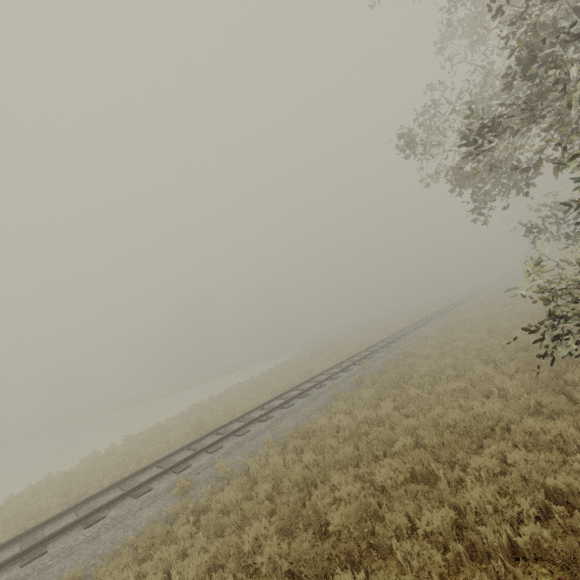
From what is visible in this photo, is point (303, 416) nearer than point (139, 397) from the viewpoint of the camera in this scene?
Yes

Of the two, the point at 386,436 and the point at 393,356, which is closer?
the point at 386,436

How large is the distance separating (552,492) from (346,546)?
3.35 m

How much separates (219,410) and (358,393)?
1060 cm

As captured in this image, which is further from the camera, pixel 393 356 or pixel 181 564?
pixel 393 356

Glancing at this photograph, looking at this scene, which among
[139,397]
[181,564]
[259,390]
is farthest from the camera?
[139,397]

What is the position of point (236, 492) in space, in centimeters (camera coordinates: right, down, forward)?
(-134, 504, 722)

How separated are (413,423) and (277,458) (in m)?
3.84

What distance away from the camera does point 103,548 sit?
6.63 meters

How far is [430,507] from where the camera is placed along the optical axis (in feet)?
15.0

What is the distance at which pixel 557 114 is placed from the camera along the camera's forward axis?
17.3 ft

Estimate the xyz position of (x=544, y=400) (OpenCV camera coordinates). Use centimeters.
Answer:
(595, 258, 679)

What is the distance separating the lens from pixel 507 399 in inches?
334

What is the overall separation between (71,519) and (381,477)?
356 inches

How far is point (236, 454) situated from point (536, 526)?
26.4 feet

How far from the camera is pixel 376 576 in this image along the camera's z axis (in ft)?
12.9

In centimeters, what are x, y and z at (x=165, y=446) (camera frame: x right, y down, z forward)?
(-593, 744, 1380)

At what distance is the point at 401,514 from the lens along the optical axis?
4.74m

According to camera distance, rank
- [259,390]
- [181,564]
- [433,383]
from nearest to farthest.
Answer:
[181,564] < [433,383] < [259,390]

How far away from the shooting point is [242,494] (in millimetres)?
7242

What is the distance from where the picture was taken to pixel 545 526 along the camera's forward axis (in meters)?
4.27
